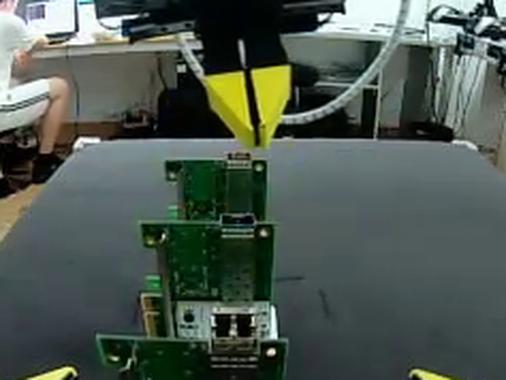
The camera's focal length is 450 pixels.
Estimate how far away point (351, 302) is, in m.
0.39
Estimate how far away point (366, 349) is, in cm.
33.6
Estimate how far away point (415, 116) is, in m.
2.86
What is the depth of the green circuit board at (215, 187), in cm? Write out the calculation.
True span ~ 5.5 cm
Edges: (178, 187), (265, 187)
Span in the image = 265 - 178 = 87 px
Distance = focal length * true span / span in the image = 450 * 5.5 / 87 = 28.4 cm
